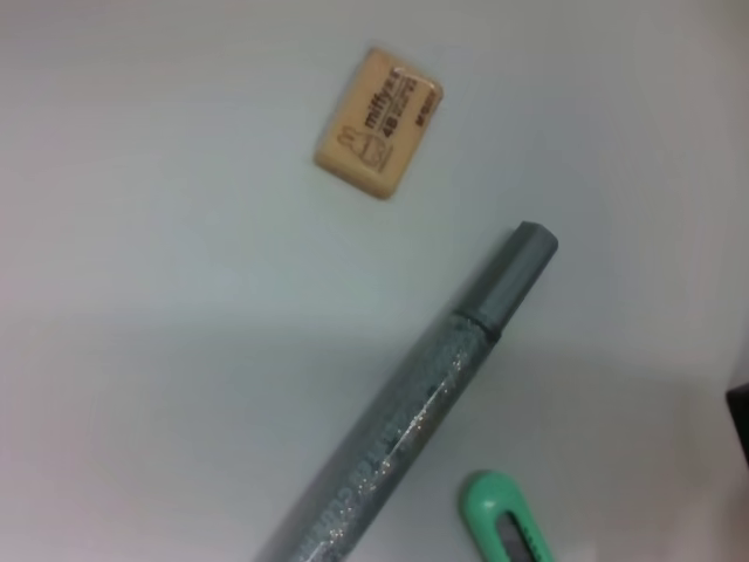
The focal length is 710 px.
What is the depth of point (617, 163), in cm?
20.7
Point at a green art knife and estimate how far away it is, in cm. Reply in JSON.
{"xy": [506, 525], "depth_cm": 17.8}
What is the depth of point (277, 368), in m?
0.176
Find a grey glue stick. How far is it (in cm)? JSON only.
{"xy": [410, 410], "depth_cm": 17.0}
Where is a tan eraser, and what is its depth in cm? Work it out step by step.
Position in the image: (378, 121)
Opposite edges: (347, 182), (409, 66)
Apparent size = √((409 - 347)² + (182 - 66)²) = 132 px
True size ≈ 3.4 cm
Depth = focal length · true size / apparent size = 710 · 3.4 / 132 = 18.3 cm
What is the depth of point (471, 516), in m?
0.179
